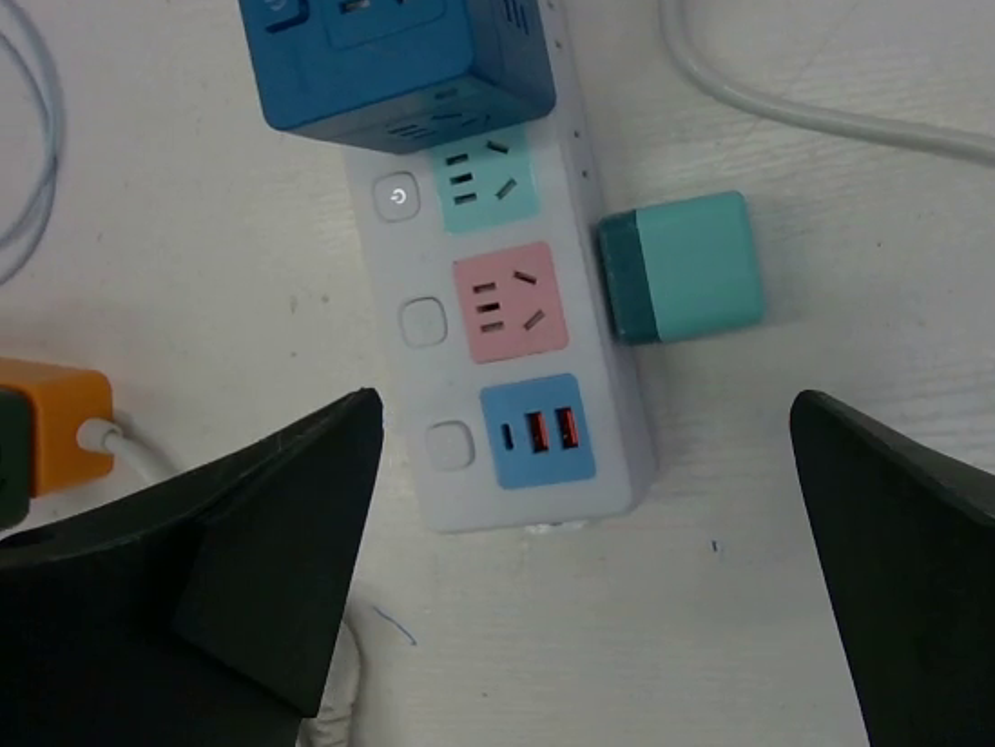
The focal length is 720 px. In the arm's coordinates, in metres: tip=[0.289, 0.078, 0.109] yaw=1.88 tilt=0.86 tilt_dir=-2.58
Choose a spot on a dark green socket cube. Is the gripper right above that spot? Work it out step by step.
Dark green socket cube: pixel (17, 416)
Spot straight below the gripper: (671, 362)
Gap right in the image ≈ -0.247 m
Gap up in the image ≈ -0.024 m
Image right, in the arm's axes = (cos(yaw), sin(yaw)) = (cos(1.88), sin(1.88)) = (-0.304, 0.953)
Image up, in the arm's axes = (-sin(yaw), cos(yaw)) = (-0.953, -0.304)
Move = gap right × image right + gap up × image up = -0.247 × (-0.304, 0.953) + (-0.024) × (-0.953, -0.304) = (0.098, -0.228) m
New position = tip + move = (0.289, 0.078) + (0.098, -0.228) = (0.387, -0.150) m
Distance to move = √(0.098² + (-0.228)²) = 0.248 m
Lined up (within 0.02 m)? 0.248 ≥ 0.02, so no
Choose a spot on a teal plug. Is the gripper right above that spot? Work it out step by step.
Teal plug: pixel (680, 265)
Spot straight below the gripper: (671, 362)
Gap right in the image ≈ 0.008 m
Gap up in the image ≈ 0.031 m
Image right, in the arm's axes = (cos(yaw), sin(yaw)) = (cos(1.88), sin(1.88)) = (-0.304, 0.953)
Image up, in the arm's axes = (-sin(yaw), cos(yaw)) = (-0.953, -0.304)
Move = gap right × image right + gap up × image up = 0.008 × (-0.304, 0.953) + 0.031 × (-0.953, -0.304) = (-0.032, -0.002) m
New position = tip + move = (0.289, 0.078) + (-0.032, -0.002) = (0.257, 0.076) m
Distance to move = √((-0.032)² + (-0.002)²) = 0.032 m
Lined up (within 0.02 m)? 0.032 ≥ 0.02, so no
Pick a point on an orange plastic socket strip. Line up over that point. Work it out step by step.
Orange plastic socket strip: pixel (64, 394)
Spot straight below the gripper: (671, 362)
Gap right in the image ≈ -0.247 m
Gap up in the image ≈ -0.019 m
Image right, in the arm's axes = (cos(yaw), sin(yaw)) = (cos(1.88), sin(1.88)) = (-0.304, 0.953)
Image up, in the arm's axes = (-sin(yaw), cos(yaw)) = (-0.953, -0.304)
Move = gap right × image right + gap up × image up = -0.247 × (-0.304, 0.953) + (-0.019) × (-0.953, -0.304) = (0.093, -0.230) m
New position = tip + move = (0.289, 0.078) + (0.093, -0.230) = (0.382, -0.152) m
Distance to move = √(0.093² + (-0.230)²) = 0.248 m
Lined up already (within 0.02 m)? 0.248 ≥ 0.02, so no
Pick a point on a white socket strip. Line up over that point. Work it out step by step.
White socket strip: pixel (435, 385)
Spot straight below the gripper: (671, 362)
Gap right in the image ≈ -0.072 m
Gap up in the image ≈ -0.006 m
Image right, in the arm's axes = (cos(yaw), sin(yaw)) = (cos(1.88), sin(1.88)) = (-0.304, 0.953)
Image up, in the arm's axes = (-sin(yaw), cos(yaw)) = (-0.953, -0.304)
Move = gap right × image right + gap up × image up = -0.072 × (-0.304, 0.953) + (-0.006) × (-0.953, -0.304) = (0.028, -0.067) m
New position = tip + move = (0.289, 0.078) + (0.028, -0.067) = (0.317, 0.011) m
Distance to move = √(0.028² + (-0.067)²) = 0.073 m
Lined up already (within 0.02 m)? 0.073 ≥ 0.02, so no
